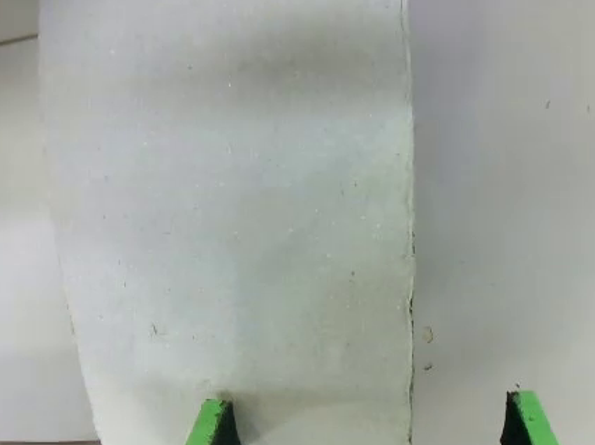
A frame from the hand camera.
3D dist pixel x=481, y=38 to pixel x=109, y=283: 24.0 centimetres
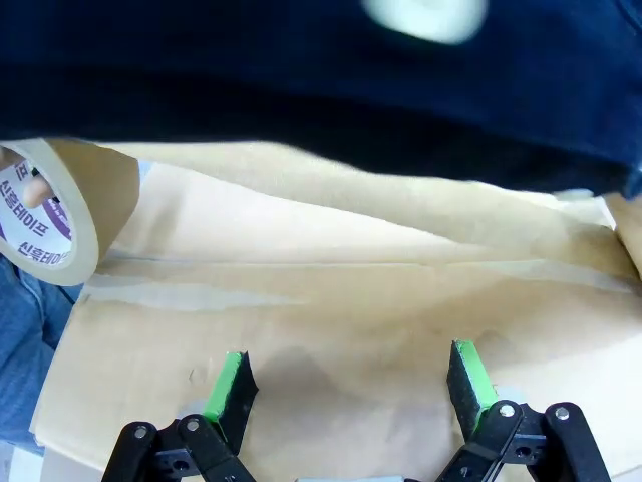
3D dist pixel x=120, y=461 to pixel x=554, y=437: 12.4 centimetres
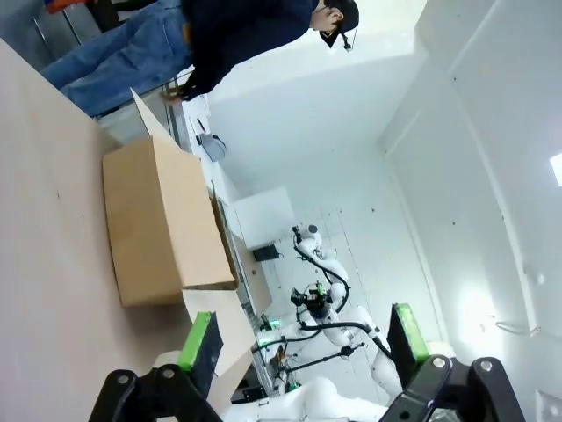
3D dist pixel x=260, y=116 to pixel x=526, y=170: 183.9 centimetres
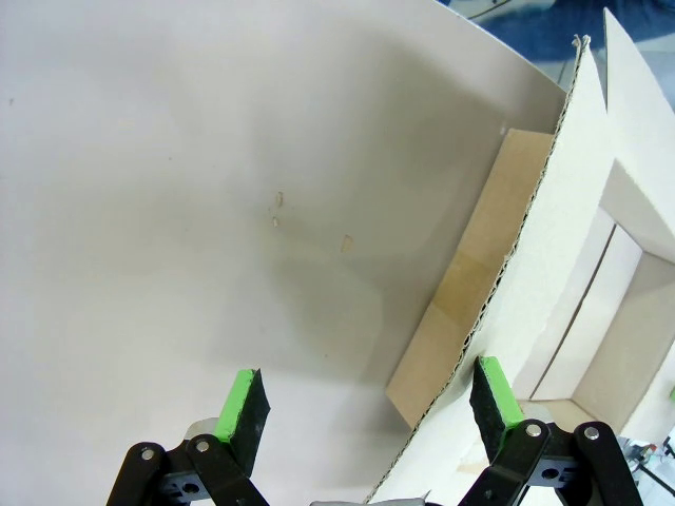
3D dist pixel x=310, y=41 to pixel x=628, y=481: 25.5 centimetres
